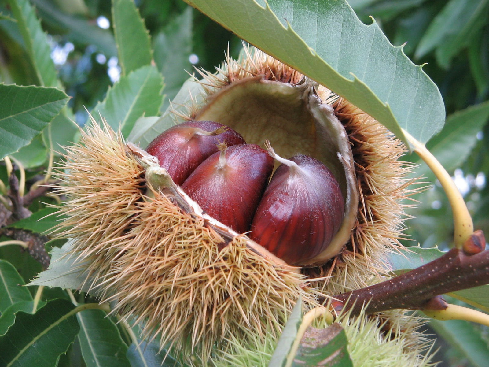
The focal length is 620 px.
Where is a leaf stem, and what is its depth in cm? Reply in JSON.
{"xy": [450, 190], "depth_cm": 15.4}
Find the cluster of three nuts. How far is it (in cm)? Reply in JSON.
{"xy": [250, 191], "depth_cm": 17.2}
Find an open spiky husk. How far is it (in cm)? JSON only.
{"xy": [165, 255], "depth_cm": 15.2}
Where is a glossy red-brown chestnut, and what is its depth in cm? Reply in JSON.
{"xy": [299, 210], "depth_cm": 16.7}
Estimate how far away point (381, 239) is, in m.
0.18
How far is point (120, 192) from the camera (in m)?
0.16
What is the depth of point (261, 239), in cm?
16.7
